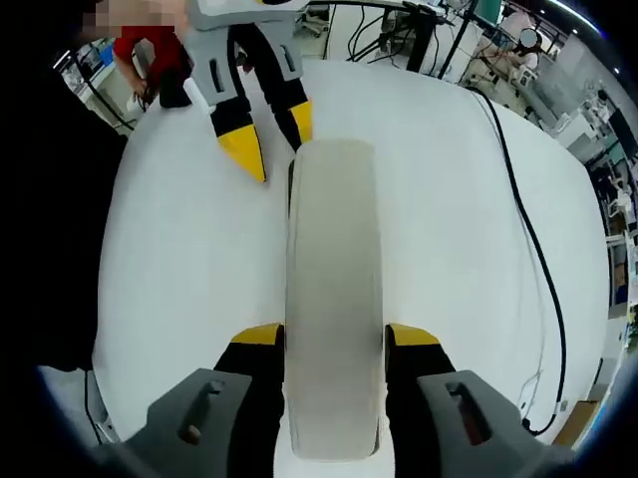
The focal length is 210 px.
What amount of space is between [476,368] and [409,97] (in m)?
0.310

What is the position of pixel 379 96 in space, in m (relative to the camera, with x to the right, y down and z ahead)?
(0.059, -0.165, 0.209)

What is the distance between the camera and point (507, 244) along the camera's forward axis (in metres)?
0.160

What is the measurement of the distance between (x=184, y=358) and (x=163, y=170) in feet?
0.622

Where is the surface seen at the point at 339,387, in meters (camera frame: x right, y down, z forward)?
(0.004, 0.076, 0.083)

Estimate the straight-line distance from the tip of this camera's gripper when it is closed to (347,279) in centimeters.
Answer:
3.9

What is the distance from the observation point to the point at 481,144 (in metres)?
0.198

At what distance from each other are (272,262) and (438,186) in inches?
6.18

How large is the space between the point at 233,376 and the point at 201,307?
3.99 inches

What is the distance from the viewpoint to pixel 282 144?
0.180 metres

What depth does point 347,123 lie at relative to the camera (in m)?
0.191

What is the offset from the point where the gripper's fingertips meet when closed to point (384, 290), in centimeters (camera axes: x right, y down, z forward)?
(2.8, -1.4, 1.7)

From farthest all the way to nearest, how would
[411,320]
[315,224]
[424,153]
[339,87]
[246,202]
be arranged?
[339,87] → [424,153] → [246,202] → [411,320] → [315,224]

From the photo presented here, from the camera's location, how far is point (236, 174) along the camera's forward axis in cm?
16.8

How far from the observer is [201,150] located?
0.177m

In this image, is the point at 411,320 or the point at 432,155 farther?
the point at 432,155

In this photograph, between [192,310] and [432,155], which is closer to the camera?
[192,310]

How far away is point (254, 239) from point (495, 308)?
0.221m

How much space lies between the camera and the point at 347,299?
0.102 metres

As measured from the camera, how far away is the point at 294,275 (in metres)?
0.105

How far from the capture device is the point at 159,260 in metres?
0.142

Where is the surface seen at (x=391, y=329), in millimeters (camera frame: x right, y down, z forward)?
(32, 51, 101)

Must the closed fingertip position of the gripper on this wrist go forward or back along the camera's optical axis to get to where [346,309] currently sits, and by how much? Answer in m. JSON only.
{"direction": "back", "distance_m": 0.028}

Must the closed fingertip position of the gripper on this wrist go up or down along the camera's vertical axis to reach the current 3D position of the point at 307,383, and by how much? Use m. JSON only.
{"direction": "down", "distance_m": 0.018}

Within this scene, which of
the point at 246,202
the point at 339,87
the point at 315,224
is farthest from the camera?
the point at 339,87

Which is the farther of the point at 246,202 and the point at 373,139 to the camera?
the point at 373,139
